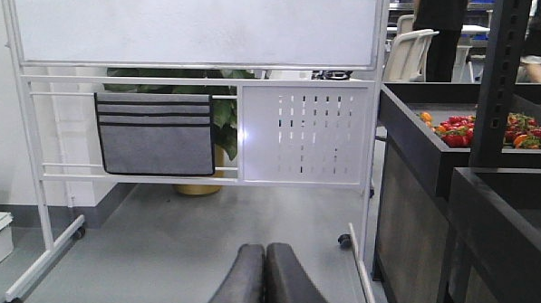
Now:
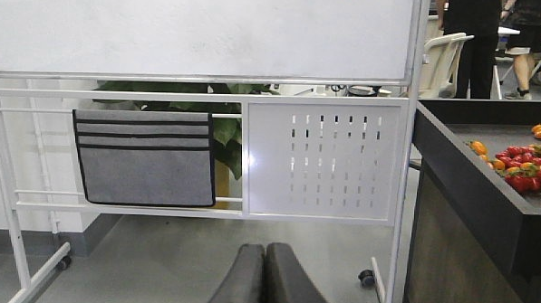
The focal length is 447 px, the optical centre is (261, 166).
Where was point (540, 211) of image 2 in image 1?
[456, 150]
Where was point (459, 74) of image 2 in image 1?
[428, 66]
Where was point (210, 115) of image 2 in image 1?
[211, 96]
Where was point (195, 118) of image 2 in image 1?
[197, 99]
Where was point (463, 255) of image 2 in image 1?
[414, 202]
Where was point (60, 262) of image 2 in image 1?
[76, 232]
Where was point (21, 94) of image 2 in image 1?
[50, 80]
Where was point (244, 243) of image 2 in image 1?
[238, 216]
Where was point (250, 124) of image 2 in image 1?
[244, 104]
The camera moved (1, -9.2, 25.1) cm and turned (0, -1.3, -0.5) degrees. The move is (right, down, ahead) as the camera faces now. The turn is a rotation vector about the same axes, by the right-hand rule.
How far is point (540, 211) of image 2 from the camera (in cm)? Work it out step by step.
Match in image 1: (456, 150)
Lens distortion: small
With the camera's turn undone = (456, 150) rotated by (0, 1.3, 0.5) degrees = (468, 152)
Shift in x = 468 - 540 = -72 px
Pixels from centre = 468 - 261 = 207 px
Depth = (focal length · move right - pixels from centre · move ahead) / shift = (447 · 1 - 207 · 25.1) / (-72) = (447 - 5195.7) / (-72) = -4748.7 / (-72) = 66.0 cm
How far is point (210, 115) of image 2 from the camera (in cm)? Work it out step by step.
Match in image 1: (211, 96)
Lens distortion: small
With the camera's turn undone = (211, 96) rotated by (0, 1.3, 0.5) degrees = (222, 96)
Shift in y = 96 - 115 = -19 px
Pixels from centre = 96 - 166 = -70 px
Depth = (focal length · move down - pixels from centre · move ahead) / shift = (447 · (-9.2) - (-70) · 25.1) / (-19) = (-4112.4 - (-1757)) / (-19) = -2355.4 / (-19) = 124.0 cm
